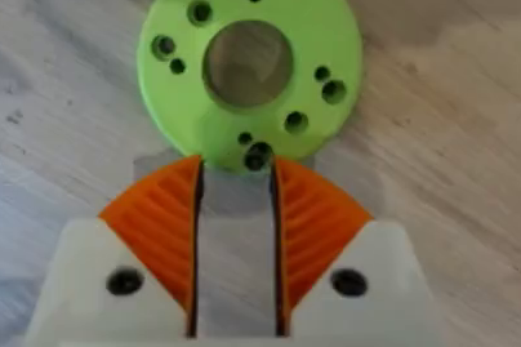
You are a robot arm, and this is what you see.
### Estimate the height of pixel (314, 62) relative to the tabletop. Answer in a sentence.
It's 2.0 cm up.

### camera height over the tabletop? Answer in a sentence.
The camera is at 21.1 cm.

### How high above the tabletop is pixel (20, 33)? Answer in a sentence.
It's 0.0 cm up.

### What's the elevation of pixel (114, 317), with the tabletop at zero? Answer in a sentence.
Its height is 13.5 cm.

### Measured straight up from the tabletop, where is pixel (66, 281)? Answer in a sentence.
It's 12.6 cm up.

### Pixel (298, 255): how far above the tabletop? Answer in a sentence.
It's 11.6 cm up.

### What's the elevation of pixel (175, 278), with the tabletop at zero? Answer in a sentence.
It's 12.3 cm up.

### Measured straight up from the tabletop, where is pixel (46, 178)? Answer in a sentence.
Its height is 0.0 cm.

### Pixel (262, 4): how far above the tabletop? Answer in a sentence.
It's 2.0 cm up.

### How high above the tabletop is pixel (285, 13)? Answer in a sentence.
Its height is 2.0 cm.

